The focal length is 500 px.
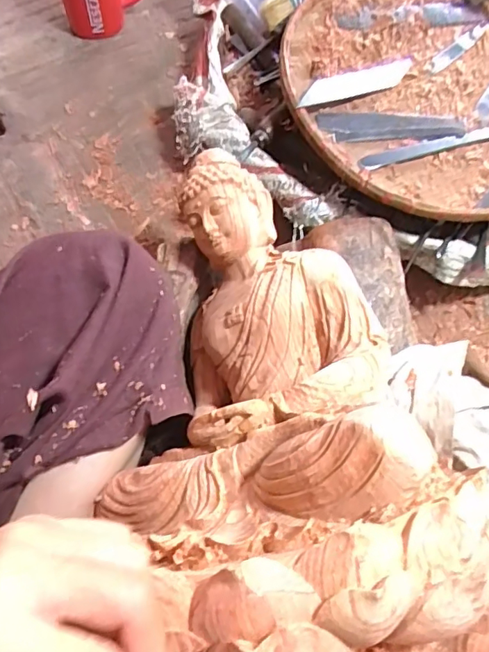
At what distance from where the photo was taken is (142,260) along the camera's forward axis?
0.319 meters

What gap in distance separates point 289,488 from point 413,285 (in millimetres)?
346

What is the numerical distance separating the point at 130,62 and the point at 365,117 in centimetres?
33.7

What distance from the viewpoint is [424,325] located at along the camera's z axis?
51.8 centimetres

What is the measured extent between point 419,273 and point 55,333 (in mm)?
380

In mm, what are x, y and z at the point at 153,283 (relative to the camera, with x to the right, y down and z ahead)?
(-61, -28, 329)

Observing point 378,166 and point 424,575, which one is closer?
point 424,575

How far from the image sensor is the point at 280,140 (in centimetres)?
49.6

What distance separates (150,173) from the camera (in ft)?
1.857

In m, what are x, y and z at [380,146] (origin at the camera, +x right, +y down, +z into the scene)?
(0.123, -0.163, 0.468)

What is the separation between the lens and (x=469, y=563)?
0.699 ft

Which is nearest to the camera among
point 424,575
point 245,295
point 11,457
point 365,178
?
point 424,575

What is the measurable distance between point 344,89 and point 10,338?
14.97 inches

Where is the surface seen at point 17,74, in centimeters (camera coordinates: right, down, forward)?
(-28.4, -31.4, 60.9)

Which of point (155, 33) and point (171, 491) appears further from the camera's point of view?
point (155, 33)

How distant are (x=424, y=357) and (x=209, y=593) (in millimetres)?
251

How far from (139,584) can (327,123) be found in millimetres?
421

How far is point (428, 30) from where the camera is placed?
531 millimetres

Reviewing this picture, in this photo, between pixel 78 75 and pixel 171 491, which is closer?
pixel 171 491

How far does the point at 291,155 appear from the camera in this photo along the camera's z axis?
50.7 centimetres

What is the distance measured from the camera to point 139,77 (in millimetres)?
630

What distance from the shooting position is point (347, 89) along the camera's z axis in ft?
1.586

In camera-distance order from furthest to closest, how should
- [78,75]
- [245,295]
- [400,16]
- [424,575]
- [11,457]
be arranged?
[78,75]
[400,16]
[245,295]
[11,457]
[424,575]
